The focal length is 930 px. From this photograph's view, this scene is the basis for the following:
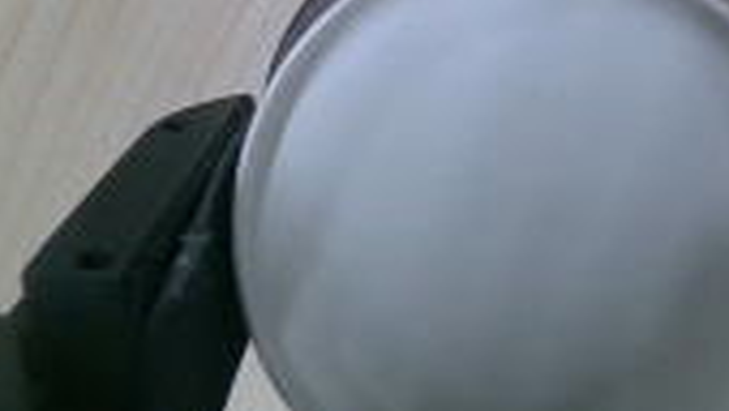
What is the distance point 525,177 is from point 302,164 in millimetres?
20

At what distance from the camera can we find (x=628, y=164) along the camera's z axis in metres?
0.081

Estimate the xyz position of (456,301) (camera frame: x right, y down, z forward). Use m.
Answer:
(0.008, 0.008, 0.083)

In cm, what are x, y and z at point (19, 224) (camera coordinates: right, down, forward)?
(-8.5, 0.4, 24.2)

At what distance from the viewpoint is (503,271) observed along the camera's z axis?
0.083 metres

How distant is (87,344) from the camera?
7.2 cm

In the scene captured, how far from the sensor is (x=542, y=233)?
0.082 meters

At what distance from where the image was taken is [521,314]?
0.271ft

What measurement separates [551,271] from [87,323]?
0.038 m

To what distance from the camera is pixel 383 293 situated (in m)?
0.084

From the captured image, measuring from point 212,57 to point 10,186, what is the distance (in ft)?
0.197

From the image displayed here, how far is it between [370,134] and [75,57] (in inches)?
6.71

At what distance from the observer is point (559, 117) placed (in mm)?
82

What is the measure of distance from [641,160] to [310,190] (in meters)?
0.030

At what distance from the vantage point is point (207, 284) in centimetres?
8.2

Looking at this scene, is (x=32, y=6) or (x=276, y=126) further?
(x=32, y=6)

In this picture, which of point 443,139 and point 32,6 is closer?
point 443,139

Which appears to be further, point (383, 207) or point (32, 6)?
point (32, 6)

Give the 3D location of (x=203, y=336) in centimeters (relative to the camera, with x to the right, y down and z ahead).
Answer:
(-1.3, 1.1, 8.2)

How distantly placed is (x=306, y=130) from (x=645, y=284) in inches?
1.30

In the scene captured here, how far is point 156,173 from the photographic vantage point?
0.285ft
